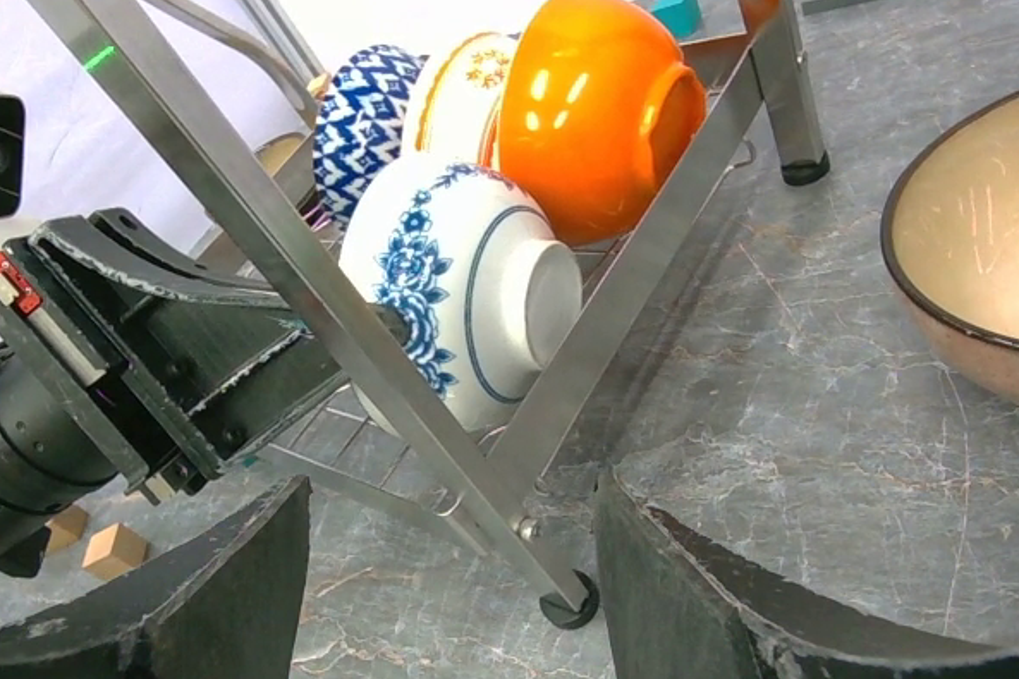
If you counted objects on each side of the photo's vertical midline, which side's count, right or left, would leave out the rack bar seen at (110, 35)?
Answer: right
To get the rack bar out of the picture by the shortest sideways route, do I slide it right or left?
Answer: left
